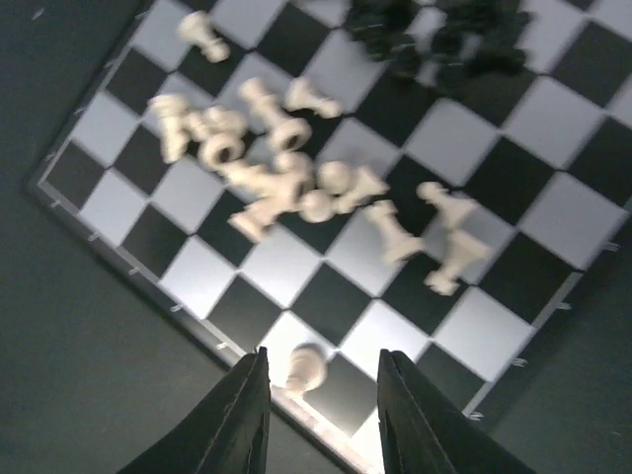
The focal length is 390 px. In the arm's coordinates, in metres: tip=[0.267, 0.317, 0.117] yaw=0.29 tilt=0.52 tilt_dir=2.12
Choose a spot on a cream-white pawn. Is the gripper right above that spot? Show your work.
Cream-white pawn: pixel (301, 96)
Where the gripper would land: (350, 317)
Offset right in the image ≈ -0.021 m
Offset up in the image ≈ 0.103 m
Image right, in the arm's axes = (cos(yaw), sin(yaw)) = (cos(0.29), sin(0.29)) = (0.958, 0.286)
Image up, in the arm's axes = (-sin(yaw), cos(yaw)) = (-0.286, 0.958)
Move = offset right × image right + offset up × image up = -0.021 × (0.958, 0.286) + 0.103 × (-0.286, 0.958) = (-0.050, 0.093) m
New position = tip + move = (0.267, 0.317) + (-0.050, 0.093) = (0.217, 0.410) m
Distance to move = √((-0.050)² + 0.093²) = 0.106 m
Lined up (within 0.02 m)? 0.106 ≥ 0.02, so no
